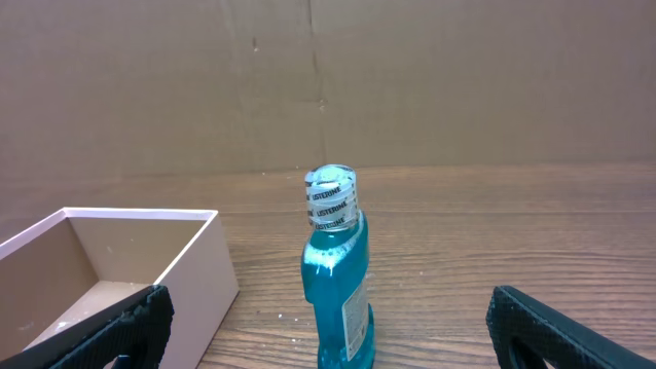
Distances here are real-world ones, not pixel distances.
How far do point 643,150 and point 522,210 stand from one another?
28.3cm

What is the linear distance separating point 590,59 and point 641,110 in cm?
12.2

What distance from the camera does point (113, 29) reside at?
1.851 feet

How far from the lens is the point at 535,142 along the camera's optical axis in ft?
1.845

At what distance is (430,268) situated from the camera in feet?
1.212

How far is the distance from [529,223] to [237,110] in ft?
1.623

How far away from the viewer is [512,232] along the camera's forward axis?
1.353ft

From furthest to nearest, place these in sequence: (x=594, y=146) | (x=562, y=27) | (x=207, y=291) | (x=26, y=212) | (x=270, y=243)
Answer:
(x=26, y=212)
(x=594, y=146)
(x=562, y=27)
(x=270, y=243)
(x=207, y=291)

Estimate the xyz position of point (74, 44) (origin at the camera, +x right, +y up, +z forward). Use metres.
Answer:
(-0.453, 0.250, 0.585)

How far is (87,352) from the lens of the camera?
64 mm

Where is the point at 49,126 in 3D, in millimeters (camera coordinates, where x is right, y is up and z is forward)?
(-570, 118, 671)

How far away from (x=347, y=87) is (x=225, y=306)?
389 millimetres

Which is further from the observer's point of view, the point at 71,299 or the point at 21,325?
the point at 71,299

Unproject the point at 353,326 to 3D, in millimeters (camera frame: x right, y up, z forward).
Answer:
(17, -95, 222)

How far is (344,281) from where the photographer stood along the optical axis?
0.200 m

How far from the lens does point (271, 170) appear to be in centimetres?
65.3

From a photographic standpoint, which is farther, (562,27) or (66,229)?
(562,27)

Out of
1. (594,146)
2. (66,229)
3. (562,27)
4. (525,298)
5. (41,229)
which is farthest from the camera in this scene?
(594,146)

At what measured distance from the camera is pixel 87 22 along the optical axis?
0.563m

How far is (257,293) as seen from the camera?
359 mm

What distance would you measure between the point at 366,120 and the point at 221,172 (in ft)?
1.007

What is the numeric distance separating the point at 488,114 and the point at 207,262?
489 mm

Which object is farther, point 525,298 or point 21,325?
point 21,325
